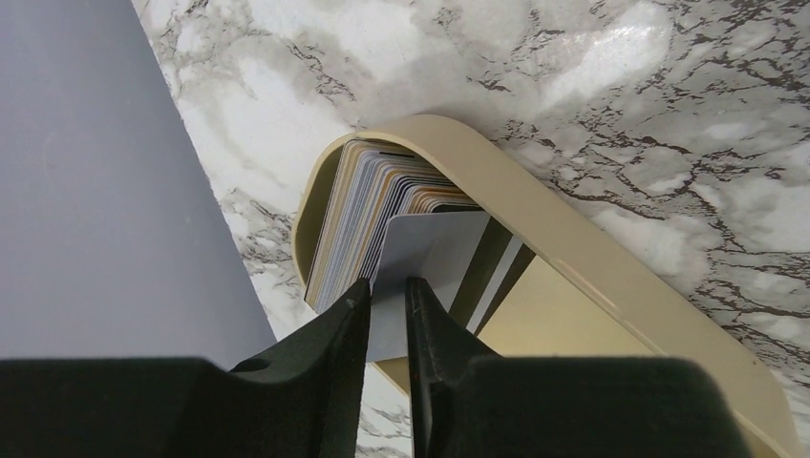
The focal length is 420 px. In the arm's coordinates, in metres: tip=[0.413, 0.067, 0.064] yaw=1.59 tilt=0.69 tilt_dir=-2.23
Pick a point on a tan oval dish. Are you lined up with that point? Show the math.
Tan oval dish: pixel (636, 319)
Spot straight below the gripper: (450, 233)
Gap right in the image ≈ 0.077 m
Gap up in the image ≈ 0.011 m (as if seen from straight overhead; perspective puts the point's pixel below the landing spot)
Image right, in the arm's axes = (cos(yaw), sin(yaw)) = (cos(1.59), sin(1.59)) = (-0.019, 1.000)
Image up, in the arm's axes = (-sin(yaw), cos(yaw)) = (-1.000, -0.019)
Move = gap right × image right + gap up × image up = 0.077 × (-0.019, 1.000) + 0.011 × (-1.000, -0.019) = (-0.012, 0.077) m
Goal = tip + move = (0.413, 0.067) + (-0.012, 0.077) = (0.401, 0.144) m
Distance to move = √((-0.012)² + 0.077²) = 0.078 m
Lined up (within 0.02 m)? 0.078 ≥ 0.02, so no
